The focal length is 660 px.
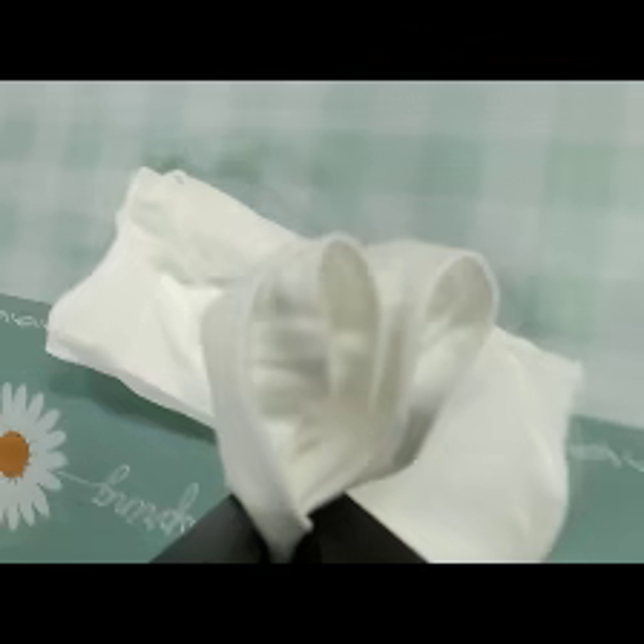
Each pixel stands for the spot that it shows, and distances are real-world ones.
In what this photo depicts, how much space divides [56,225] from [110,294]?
0.477ft

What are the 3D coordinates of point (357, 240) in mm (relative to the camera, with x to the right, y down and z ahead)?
(54, -82, 454)

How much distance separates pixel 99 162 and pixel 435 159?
287 millimetres

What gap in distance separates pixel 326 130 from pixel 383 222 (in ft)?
0.273

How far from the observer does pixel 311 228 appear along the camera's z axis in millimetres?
469

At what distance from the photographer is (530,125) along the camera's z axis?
1.350ft

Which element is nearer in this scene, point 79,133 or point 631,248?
point 631,248

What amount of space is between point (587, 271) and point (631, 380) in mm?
68

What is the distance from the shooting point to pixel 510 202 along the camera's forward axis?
0.413 metres

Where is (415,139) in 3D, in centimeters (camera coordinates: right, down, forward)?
(9.1, -14.7, 44.2)

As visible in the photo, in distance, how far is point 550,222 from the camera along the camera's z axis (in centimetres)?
40.2

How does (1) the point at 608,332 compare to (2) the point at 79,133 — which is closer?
(1) the point at 608,332

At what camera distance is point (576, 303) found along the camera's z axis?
0.393 meters

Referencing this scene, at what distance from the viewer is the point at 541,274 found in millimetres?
402

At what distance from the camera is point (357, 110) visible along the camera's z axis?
0.462m

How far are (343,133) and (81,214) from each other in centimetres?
23.9

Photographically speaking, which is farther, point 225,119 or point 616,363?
point 225,119

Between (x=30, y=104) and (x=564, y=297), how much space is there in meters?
0.483

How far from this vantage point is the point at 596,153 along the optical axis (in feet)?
1.290

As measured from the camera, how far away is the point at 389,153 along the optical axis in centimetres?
44.9

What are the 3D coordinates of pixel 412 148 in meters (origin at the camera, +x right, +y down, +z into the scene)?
(0.089, -0.141, 0.442)
